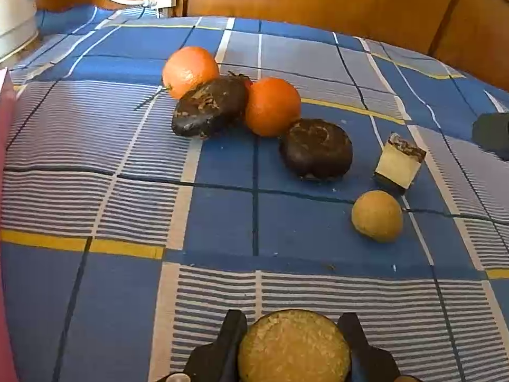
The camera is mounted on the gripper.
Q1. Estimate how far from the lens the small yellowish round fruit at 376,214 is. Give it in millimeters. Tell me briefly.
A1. 156 mm, roughly.

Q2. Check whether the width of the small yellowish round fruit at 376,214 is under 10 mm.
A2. No.

